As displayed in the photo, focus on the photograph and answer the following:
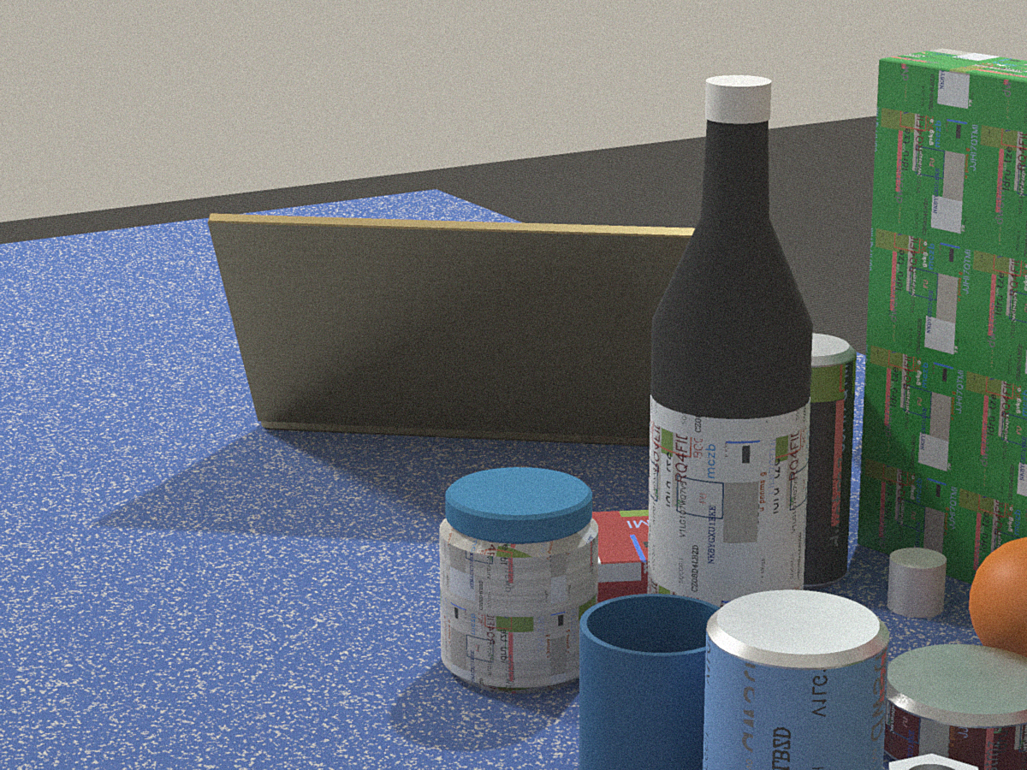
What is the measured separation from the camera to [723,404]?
104.2 cm

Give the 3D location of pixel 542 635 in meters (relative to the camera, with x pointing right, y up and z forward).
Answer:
(0.014, -0.122, 1.098)

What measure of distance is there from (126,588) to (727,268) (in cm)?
40.8

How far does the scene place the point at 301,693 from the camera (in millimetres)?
1113

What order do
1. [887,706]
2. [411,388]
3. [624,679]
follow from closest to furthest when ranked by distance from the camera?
[624,679] < [887,706] < [411,388]

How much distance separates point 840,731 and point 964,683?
16.2cm

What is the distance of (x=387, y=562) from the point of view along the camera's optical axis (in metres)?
1.28

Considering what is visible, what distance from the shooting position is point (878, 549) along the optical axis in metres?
1.29

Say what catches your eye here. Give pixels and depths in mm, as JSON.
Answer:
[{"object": "mug", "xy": [643, 688], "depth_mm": 965}, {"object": "cylinder", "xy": [917, 583], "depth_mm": 1194}]

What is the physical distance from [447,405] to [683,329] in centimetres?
44.1

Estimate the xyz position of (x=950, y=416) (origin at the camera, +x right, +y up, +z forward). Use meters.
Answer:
(0.238, -0.017, 1.230)

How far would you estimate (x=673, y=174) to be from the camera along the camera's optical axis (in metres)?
5.89

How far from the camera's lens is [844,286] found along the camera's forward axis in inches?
189.07

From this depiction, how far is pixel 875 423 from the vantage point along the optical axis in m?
1.27

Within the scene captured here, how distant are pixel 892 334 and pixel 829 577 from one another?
0.14m

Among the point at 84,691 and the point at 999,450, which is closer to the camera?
the point at 84,691

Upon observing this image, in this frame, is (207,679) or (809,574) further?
(809,574)

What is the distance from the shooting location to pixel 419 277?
137.6cm
